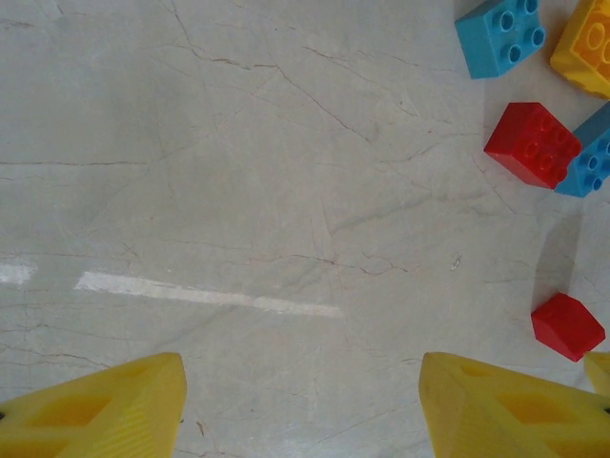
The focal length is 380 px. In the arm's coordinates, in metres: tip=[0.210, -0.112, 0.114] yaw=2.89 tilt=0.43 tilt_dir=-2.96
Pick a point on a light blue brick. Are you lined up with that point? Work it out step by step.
Light blue brick: pixel (500, 32)
Where the gripper would land: (221, 251)
Gap right in the picture ≈ 0.133 m
Gap up in the picture ≈ 0.101 m
Picture right, in the arm's axes = (cos(yaw), sin(yaw)) = (cos(2.89), sin(2.89)) = (-0.969, 0.249)
Picture up, in the arm's axes = (-sin(yaw), cos(yaw)) = (-0.249, -0.969)
Move = gap right × picture right + gap up × picture up = 0.133 × (-0.969, 0.249) + 0.101 × (-0.249, -0.969) = (-0.154, -0.065) m
Goal = tip + move = (0.210, -0.112) + (-0.154, -0.065) = (0.056, -0.177) m
Distance to move = √((-0.154)² + (-0.065)²) = 0.167 m
Lined up (within 0.02 m)? 0.167 ≥ 0.02, so no
